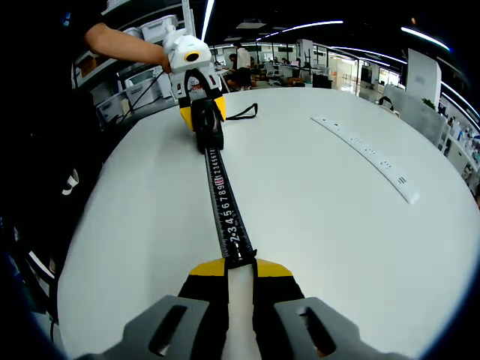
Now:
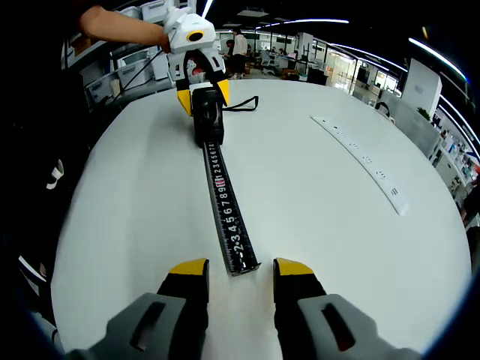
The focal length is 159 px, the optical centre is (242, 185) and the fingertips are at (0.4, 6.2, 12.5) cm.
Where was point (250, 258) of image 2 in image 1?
[246, 248]
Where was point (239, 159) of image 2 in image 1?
[241, 163]
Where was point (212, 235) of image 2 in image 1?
[211, 228]
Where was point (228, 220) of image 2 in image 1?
[225, 213]
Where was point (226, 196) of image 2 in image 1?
[225, 193]
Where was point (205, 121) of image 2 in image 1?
[205, 128]
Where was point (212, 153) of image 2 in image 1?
[213, 157]
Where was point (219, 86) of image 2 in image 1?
[215, 102]
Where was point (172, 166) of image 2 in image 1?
[177, 172]
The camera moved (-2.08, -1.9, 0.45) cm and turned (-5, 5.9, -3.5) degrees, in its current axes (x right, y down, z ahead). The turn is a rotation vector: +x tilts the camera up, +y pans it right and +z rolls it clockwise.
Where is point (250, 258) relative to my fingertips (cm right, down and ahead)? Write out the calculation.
Same point in image 1: (246, 248)
Lens distortion: small
Without the rotation = (246, 248) rotated by (5, -5.9, 3.5) degrees = (226, 232)
Disparity in y = 232 - 258 = -26 px
Pixels from centre = 232 - 185 = 47 px
Depth = (focal length * move down - pixels from centre * move ahead) / disparity = (159 * (-1.9) - 47 * 0.45) / (-26) = (-302.1 - 21.15) / (-26) = -323.25 / (-26) = 12.4 cm
Right of the camera ~ 0.7 cm
Down from the camera ~ 6.1 cm
From the fingertips = (right, down, depth) - fingertips = (0.7, 6.1, 12.4) - (0.4, 6.2, 12.5) = (0.3, -0.1, -0.1) cm
Would closing now pinch that exact spot? yes
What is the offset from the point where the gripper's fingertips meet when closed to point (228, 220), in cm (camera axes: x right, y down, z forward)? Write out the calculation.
Same point in image 1: (225, 213)
Lens distortion: small
Without the rotation = (225, 213) rotated by (5, -5.9, 3.5) degrees = (207, 198)
Disparity in y = 198 - 220 = -22 px
Pixels from centre = 198 - 185 = 13 px
Depth = (focal length * move down - pixels from centre * move ahead) / disparity = (159 * (-1.9) - 13 * 0.45) / (-22) = (-302.1 - 5.85) / (-22) = -307.95 / (-22) = 14.0 cm
Right of the camera = (x - centre x) * depth / focal length = (228 - 242) * 14.0 / 159 = -1.2 cm
Down from the camera = (y - centre y) * depth / focal length = (220 - 185) * 14.0 / 159 = 3.1 cm
From the fingertips = (right, down, depth) - fingertips = (-1.2, 3.1, 14.0) - (0.4, 6.2, 12.5) = (-1.6, -3.1, 1.5) cm
Would closing now pinch that exact spot? no
